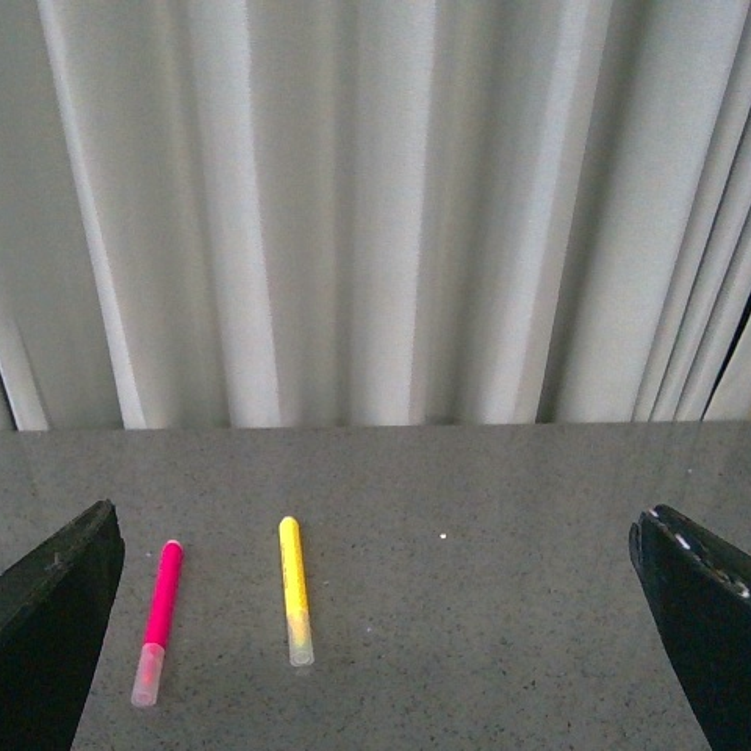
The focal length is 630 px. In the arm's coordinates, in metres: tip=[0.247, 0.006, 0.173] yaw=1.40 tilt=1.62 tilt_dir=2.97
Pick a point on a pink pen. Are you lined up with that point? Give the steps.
Pink pen: pixel (157, 621)
Going straight down, the gripper lands: below the image
Error right in the image ≈ -0.126 m
Error up in the image ≈ 0.227 m
Image right, in the arm's axes = (cos(yaw), sin(yaw)) = (cos(1.40), sin(1.40)) = (0.170, 0.985)
Image up, in the arm's axes = (-sin(yaw), cos(yaw)) = (-0.985, 0.170)
Move = error right × image right + error up × image up = -0.126 × (0.170, 0.985) + 0.227 × (-0.985, 0.170) = (-0.245, -0.086) m
Goal = tip + move = (0.247, 0.006) + (-0.245, -0.086) = (0.002, -0.080) m
Length of the move = √((-0.245)² + (-0.086)²) = 0.260 m
Lined up (within 0.02 m)? 0.260 ≥ 0.02, so no
